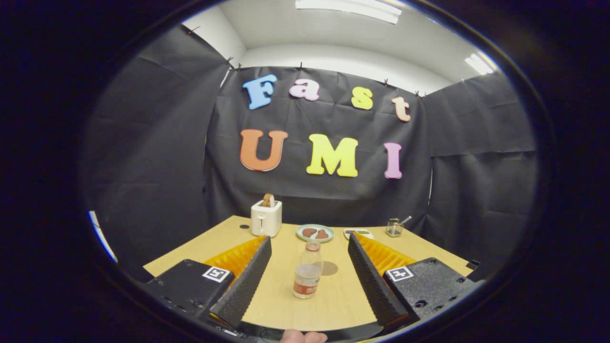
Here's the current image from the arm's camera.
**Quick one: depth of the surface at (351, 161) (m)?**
1.034

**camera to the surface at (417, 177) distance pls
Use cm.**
108.8

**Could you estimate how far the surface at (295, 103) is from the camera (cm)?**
104.6

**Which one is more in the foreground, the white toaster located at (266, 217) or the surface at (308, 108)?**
white toaster located at (266, 217)

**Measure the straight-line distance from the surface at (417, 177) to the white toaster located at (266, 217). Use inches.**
47.4

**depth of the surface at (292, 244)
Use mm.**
625

